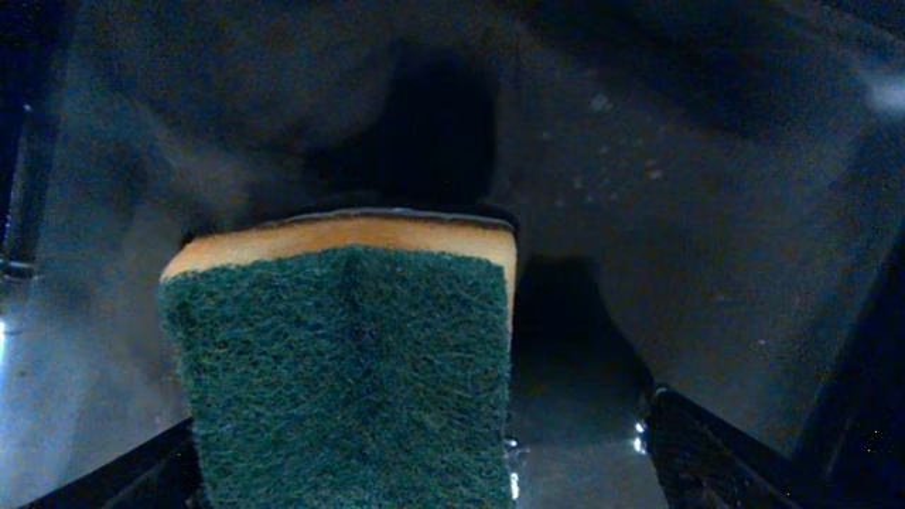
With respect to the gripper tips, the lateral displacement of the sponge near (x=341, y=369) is 1.8 centimeters to the left.
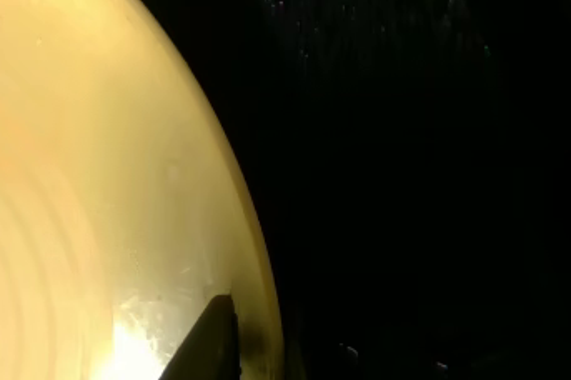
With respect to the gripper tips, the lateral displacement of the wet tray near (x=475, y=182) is 3.9 centimeters to the right.
